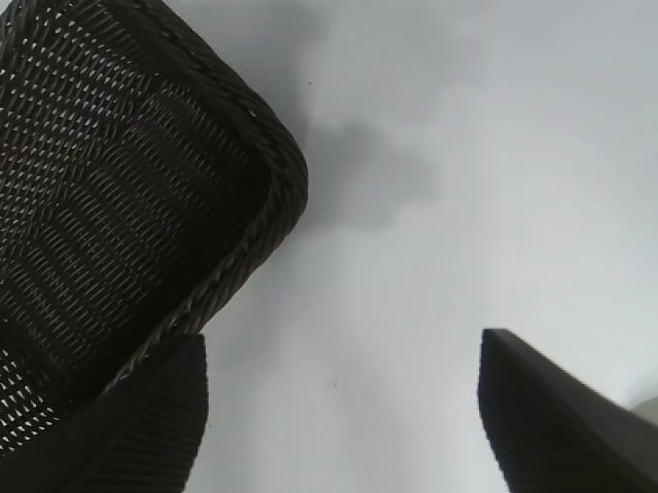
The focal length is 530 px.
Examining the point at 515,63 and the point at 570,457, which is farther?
the point at 515,63

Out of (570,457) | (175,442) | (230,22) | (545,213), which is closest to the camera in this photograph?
(570,457)

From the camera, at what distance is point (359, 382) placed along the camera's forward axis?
309 millimetres

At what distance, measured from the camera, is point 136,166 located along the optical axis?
33.9cm

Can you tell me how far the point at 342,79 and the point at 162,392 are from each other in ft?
0.871

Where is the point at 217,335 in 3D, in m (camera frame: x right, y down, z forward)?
(-0.072, 0.063, 0.332)

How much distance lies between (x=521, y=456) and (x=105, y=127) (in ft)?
1.042

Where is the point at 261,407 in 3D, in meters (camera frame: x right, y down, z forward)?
(-0.043, 0.105, 0.322)

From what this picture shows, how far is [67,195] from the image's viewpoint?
34.3cm

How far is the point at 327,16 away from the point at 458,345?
21.5 cm

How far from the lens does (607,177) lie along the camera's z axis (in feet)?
0.941

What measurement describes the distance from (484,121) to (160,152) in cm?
19.8

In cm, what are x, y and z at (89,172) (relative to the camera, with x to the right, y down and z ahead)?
(-15.7, -4.1, 34.4)

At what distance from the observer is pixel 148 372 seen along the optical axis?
0.098 m

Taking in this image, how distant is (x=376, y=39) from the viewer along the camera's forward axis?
32.3 cm

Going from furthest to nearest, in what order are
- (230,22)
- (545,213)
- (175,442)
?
(230,22)
(545,213)
(175,442)

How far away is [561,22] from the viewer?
299 millimetres

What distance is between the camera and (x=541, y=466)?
91 millimetres

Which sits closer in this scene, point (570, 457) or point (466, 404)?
point (570, 457)

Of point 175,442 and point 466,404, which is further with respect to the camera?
point 466,404

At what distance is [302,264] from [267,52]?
0.454ft

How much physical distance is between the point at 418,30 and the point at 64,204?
0.818ft

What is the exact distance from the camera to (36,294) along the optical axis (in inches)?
13.52
